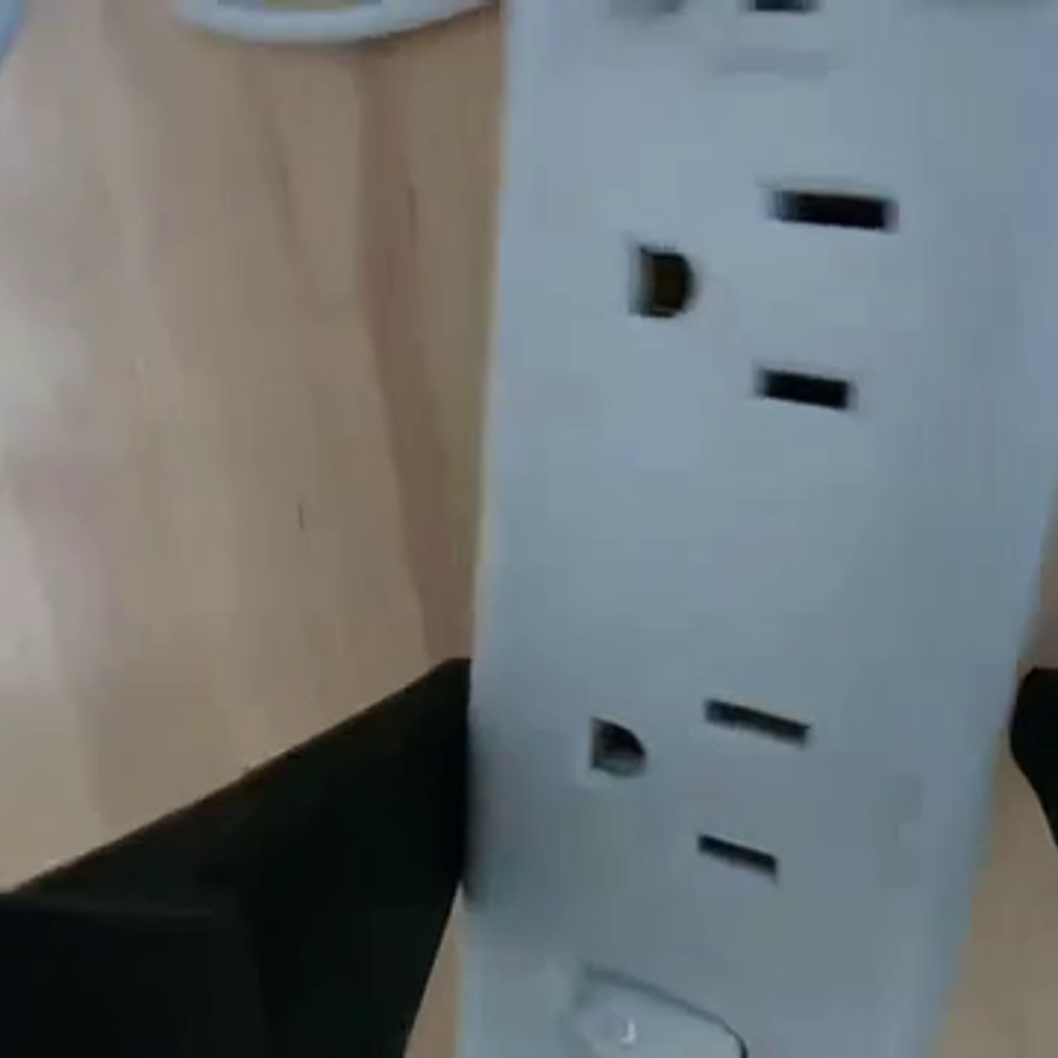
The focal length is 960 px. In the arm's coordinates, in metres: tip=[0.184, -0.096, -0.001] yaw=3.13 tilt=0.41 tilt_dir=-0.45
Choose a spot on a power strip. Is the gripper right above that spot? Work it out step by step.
Power strip: pixel (789, 501)
Spot straight below the gripper: (737, 705)
Error right in the image ≈ 0.013 m
Error up in the image ≈ 0.028 m
Image right, in the arm's axes = (cos(yaw), sin(yaw)) = (cos(3.13), sin(3.13)) = (-1.000, 0.012)
Image up, in the arm's axes = (-sin(yaw), cos(yaw)) = (-0.012, -1.000)
Move = error right × image right + error up × image up = 0.013 × (-1.000, 0.012) + 0.028 × (-0.012, -1.000) = (-0.013, -0.028) m
Goal = tip + move = (0.184, -0.096) + (-0.013, -0.028) = (0.171, -0.124) m
Length of the move = √((-0.013)² + (-0.028)²) = 0.031 m
Lined up (within 0.02 m)? 0.031 ≥ 0.02, so no
